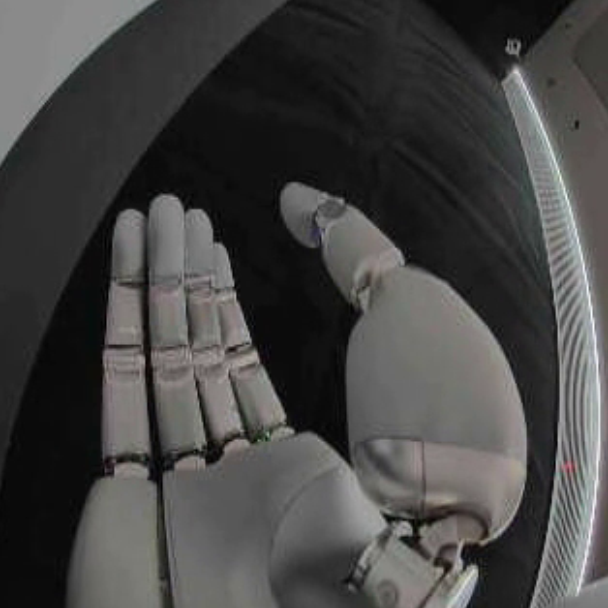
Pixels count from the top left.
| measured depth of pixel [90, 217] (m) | 0.195 |
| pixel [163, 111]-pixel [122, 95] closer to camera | pixel [122, 95] |
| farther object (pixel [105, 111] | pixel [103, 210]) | pixel [103, 210] |
